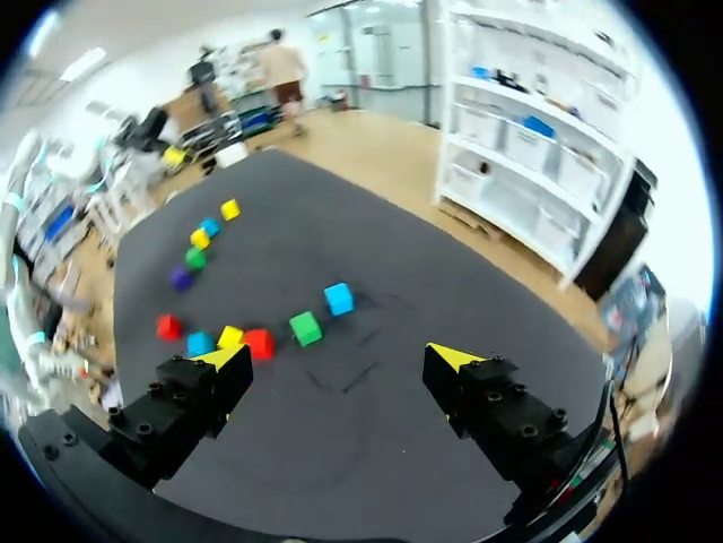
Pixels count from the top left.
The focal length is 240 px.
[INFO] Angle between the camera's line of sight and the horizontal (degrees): 51
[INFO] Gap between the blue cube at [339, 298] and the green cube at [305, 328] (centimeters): 3
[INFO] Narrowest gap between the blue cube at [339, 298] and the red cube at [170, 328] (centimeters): 26
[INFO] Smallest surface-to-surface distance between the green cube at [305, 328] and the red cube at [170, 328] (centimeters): 21
